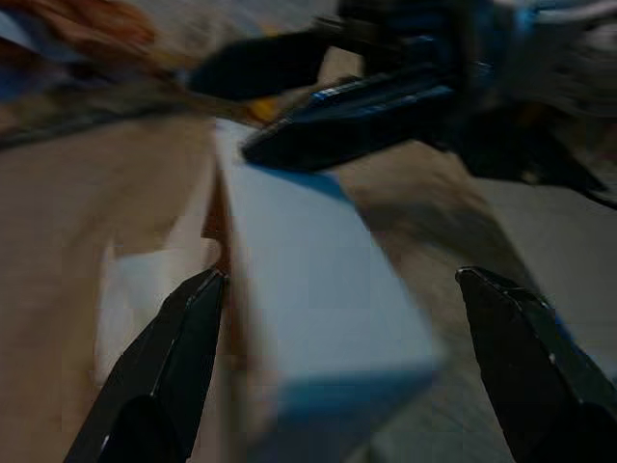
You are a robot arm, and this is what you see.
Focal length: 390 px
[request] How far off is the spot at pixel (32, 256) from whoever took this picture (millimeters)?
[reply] about 175 millimeters
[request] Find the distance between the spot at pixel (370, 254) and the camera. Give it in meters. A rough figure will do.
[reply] about 0.11 meters
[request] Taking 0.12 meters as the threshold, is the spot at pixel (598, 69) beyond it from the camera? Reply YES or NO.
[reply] YES
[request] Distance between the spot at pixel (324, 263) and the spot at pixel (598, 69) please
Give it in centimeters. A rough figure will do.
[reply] about 18 centimeters
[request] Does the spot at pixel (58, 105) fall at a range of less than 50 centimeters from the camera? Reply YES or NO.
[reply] YES
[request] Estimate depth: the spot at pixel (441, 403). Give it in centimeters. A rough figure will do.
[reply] about 15 centimeters
